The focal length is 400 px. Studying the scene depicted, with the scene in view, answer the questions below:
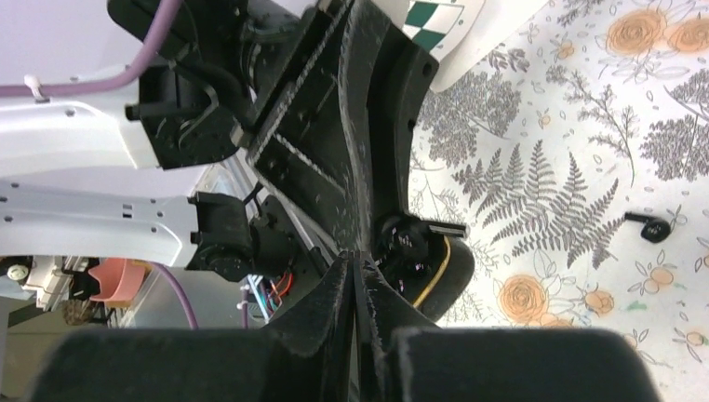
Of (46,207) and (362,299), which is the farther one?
(46,207)

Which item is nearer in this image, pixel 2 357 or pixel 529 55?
pixel 529 55

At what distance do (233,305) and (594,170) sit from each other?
505 millimetres

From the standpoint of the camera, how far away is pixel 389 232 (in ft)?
0.59

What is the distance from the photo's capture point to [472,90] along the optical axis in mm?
420

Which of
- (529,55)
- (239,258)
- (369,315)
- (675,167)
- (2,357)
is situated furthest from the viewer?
(2,357)

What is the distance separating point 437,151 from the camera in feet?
1.41

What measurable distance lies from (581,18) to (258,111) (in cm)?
31.9

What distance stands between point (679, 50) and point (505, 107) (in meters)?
0.13

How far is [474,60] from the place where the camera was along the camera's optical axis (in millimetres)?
426

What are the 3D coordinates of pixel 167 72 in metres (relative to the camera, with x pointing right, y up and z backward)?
(-0.131, 0.090, -0.284)

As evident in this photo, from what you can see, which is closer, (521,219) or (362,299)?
(362,299)

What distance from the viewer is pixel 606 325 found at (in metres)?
0.29

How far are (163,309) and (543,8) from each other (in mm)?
761

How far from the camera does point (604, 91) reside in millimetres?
333

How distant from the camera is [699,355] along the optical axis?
254mm

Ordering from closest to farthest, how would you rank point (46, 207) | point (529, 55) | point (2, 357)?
point (46, 207) → point (529, 55) → point (2, 357)

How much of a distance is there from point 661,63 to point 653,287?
173 mm

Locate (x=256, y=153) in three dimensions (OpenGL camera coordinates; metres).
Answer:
(-0.050, 0.024, -0.204)

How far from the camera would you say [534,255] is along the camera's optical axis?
33.7 centimetres

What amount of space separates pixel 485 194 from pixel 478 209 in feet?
0.05

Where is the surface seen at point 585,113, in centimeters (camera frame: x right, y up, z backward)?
(19.6, 7.4, -33.9)

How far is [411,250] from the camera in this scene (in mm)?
173
